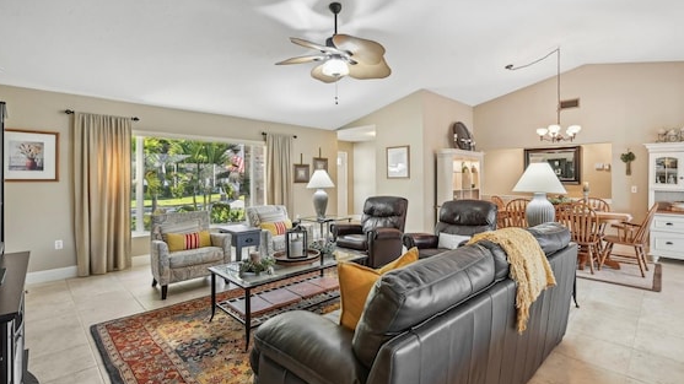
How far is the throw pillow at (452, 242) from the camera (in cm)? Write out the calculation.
Edge pixels: (438, 235), (470, 239)
Physical size ≈ 36.9 cm
Size in pixels = √((470 - 438)² + (239 - 235)²) = 32 px
Focal length ≈ 330 px
Distance from the camera = focal length · physical size / size in pixels = 330 · 36.9 / 32 = 380.5 cm
